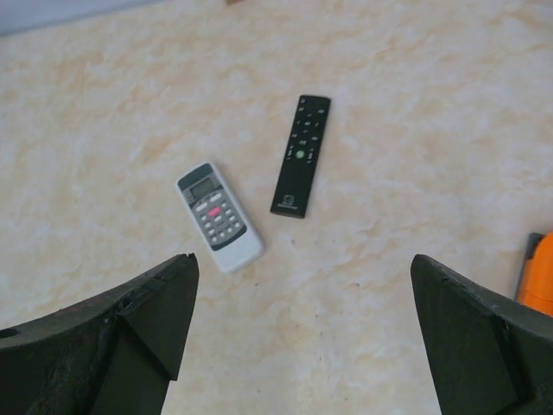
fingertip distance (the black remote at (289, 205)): 26.3 centimetres.
